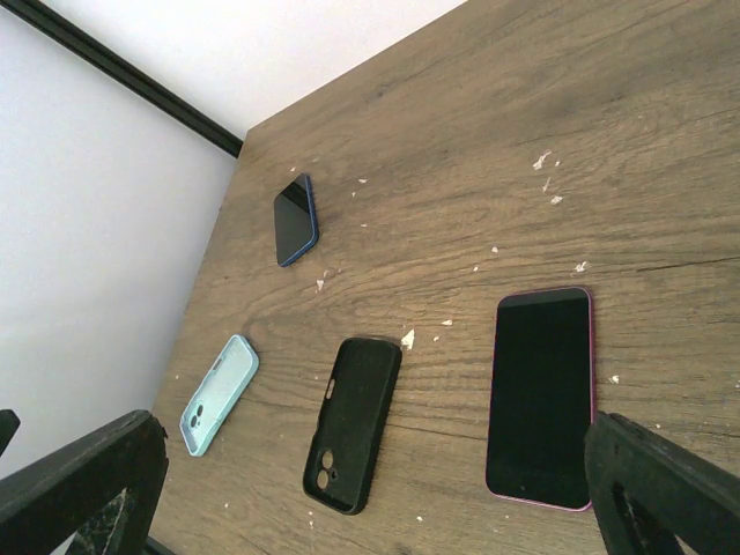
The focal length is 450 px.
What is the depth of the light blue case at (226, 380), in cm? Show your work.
True size ≈ 15.8 cm
Opposite edges: (186, 444), (250, 343)
Size in pixels = sqrt((250 - 186)^2 + (444 - 343)^2) = 120 px
Distance from the camera = focal length * true size / size in pixels = 450 * 15.8 / 120 = 59.2 cm
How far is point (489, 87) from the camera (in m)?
0.47
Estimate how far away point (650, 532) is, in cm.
7.9
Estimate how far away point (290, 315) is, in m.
0.56
